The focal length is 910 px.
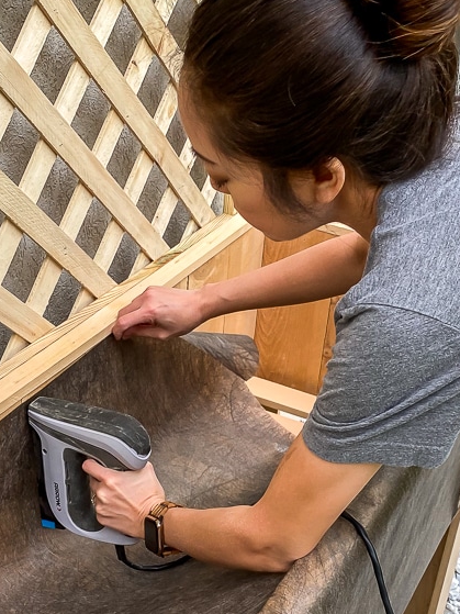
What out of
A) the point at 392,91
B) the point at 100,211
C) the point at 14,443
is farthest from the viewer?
the point at 100,211

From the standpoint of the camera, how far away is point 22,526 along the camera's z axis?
1.41m

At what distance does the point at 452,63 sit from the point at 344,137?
6.2 inches

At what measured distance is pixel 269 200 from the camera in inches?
41.0

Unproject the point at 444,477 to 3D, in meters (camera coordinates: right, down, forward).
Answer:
(0.36, 0.29, 1.53)

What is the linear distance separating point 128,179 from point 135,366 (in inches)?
13.9

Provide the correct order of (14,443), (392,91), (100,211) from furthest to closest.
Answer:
(100,211) → (14,443) → (392,91)

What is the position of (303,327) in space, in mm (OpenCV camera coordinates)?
(179, 54, 2252)

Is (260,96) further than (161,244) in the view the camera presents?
No

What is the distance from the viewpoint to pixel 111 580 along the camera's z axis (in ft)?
4.75

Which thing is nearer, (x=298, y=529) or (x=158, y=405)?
(x=298, y=529)

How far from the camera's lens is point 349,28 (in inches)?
35.8

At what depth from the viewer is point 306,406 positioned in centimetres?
215

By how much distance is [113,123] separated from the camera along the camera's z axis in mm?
1611

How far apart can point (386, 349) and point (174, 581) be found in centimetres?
68

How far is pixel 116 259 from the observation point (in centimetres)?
176

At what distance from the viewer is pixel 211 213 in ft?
6.89

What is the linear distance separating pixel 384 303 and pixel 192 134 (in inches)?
12.0

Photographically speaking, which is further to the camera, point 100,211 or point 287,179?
point 100,211

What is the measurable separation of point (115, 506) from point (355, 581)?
1.16ft

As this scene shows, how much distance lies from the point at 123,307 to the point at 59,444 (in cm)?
38

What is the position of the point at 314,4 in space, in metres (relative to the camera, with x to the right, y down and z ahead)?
(0.08, -0.28, 0.91)

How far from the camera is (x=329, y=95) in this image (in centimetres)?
91
